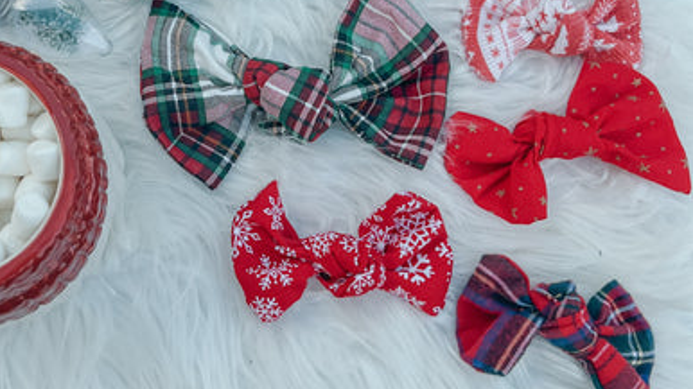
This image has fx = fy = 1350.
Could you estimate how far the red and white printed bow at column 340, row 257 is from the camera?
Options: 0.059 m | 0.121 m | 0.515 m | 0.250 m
0.515 m
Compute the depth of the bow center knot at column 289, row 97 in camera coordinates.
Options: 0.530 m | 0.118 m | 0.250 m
0.530 m
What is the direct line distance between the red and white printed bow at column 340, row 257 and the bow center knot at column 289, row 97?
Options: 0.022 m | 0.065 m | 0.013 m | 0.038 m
0.065 m
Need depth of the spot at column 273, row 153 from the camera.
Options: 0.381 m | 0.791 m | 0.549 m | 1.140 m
0.549 m
